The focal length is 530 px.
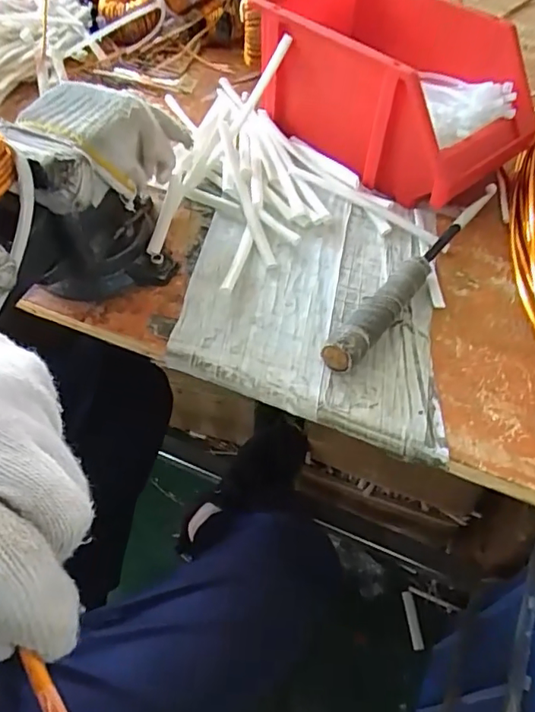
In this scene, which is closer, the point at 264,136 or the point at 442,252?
the point at 442,252

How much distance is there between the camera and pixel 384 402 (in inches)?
15.02

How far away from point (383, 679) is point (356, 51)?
3.354ft

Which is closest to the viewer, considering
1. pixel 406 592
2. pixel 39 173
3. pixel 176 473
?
pixel 39 173

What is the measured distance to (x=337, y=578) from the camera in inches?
42.33

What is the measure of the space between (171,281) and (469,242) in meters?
0.270

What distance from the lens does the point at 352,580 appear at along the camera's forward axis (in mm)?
1070

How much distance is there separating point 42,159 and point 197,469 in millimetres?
795

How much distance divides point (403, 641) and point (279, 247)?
2.866ft

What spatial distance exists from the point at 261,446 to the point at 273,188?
1.937ft

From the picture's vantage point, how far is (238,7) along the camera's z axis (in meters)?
0.653

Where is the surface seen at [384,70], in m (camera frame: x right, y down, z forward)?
(0.098, -0.239, 0.460)

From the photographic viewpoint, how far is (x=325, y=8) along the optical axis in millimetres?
619

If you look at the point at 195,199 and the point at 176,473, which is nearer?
the point at 195,199

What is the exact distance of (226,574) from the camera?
448mm

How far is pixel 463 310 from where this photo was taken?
0.440 m

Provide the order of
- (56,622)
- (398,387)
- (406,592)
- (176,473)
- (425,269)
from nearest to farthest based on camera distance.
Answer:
(56,622)
(398,387)
(425,269)
(406,592)
(176,473)

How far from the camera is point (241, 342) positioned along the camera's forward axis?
1.376 feet

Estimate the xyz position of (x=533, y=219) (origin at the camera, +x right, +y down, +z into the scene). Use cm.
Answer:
(23.9, -12.2, 48.4)

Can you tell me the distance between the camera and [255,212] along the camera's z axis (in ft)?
1.602

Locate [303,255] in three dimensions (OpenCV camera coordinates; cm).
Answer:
(3.2, -8.9, 47.8)

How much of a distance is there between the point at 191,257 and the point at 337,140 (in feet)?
0.890

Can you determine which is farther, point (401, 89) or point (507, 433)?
point (401, 89)
